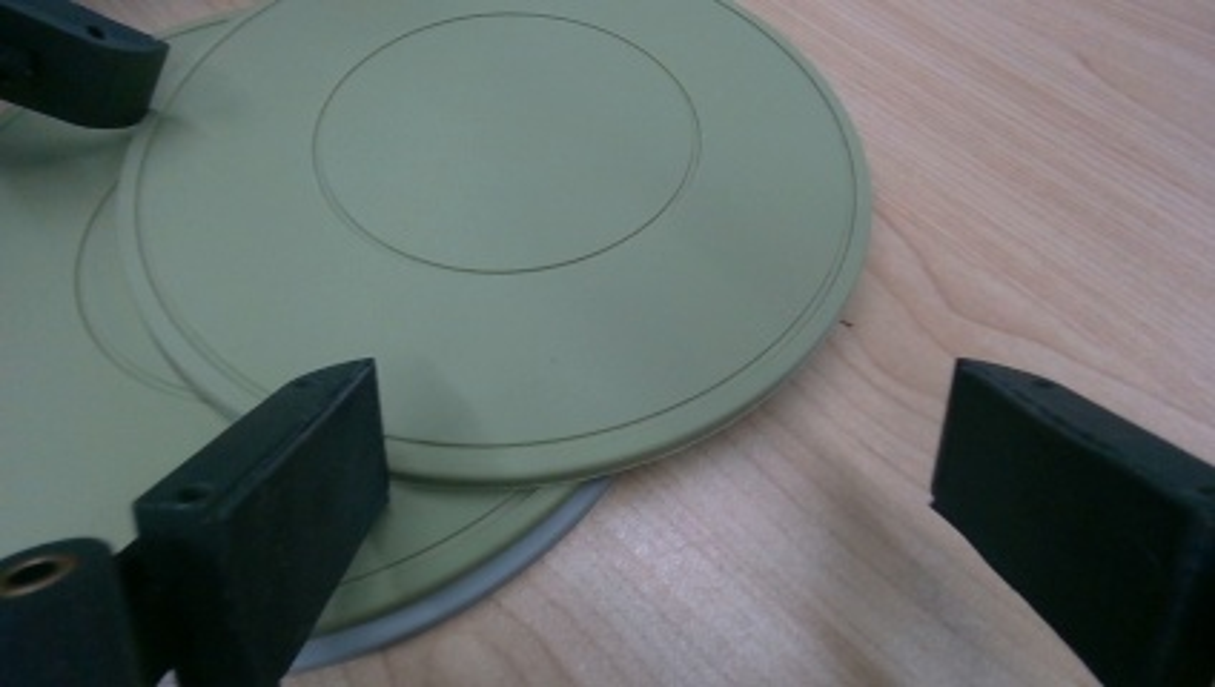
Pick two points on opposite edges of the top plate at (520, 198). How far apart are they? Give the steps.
Actual size ≈ 14.5 cm
Edges: (124, 241), (863, 241)
Apparent size = 863 - 124 = 739 px
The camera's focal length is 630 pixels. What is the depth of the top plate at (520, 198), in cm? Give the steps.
Distance from the camera = focal length * actual size / apparent size = 630 * 14.5 / 739 = 12.4 cm
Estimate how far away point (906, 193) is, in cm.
15.3
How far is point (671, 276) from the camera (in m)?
0.122
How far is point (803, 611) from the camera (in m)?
0.104
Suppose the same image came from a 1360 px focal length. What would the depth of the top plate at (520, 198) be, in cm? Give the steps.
Distance from the camera = focal length * actual size / apparent size = 1360 * 14.5 / 739 = 26.7 cm
